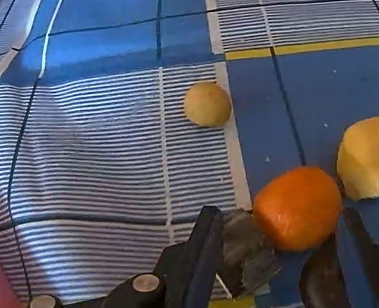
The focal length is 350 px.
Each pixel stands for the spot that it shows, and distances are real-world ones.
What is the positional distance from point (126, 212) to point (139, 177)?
2.4cm

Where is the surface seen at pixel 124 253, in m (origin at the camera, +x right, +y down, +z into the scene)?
(-0.034, 0.049, 0.170)

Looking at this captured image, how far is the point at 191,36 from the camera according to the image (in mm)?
247

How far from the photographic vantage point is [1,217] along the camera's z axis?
191mm

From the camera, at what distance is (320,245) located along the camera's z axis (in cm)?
14.6

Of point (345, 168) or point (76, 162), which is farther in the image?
point (76, 162)

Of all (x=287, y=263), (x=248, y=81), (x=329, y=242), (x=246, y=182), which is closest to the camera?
(x=329, y=242)

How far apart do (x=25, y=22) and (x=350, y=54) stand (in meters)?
0.29

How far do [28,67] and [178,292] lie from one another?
0.24m

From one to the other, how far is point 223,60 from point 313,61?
0.06 metres

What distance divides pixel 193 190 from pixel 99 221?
0.178 ft

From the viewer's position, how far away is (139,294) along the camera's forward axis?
0.08 m

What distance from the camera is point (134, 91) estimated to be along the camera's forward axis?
23.0 cm

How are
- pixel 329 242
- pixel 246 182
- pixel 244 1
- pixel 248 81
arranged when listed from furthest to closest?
pixel 244 1 > pixel 248 81 > pixel 246 182 > pixel 329 242

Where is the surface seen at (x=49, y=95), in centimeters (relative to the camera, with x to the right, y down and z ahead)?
(-10.2, -3.9, 23.6)

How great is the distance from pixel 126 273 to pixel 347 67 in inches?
7.43

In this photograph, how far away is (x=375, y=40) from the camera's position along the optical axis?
8.84 inches

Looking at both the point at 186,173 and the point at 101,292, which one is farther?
the point at 186,173

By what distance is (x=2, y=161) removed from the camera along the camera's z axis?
20.0cm

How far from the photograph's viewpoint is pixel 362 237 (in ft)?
0.29

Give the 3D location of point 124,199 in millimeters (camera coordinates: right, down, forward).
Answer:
(-37, 25, 192)

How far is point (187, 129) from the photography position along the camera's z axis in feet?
0.70

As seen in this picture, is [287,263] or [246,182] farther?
[246,182]
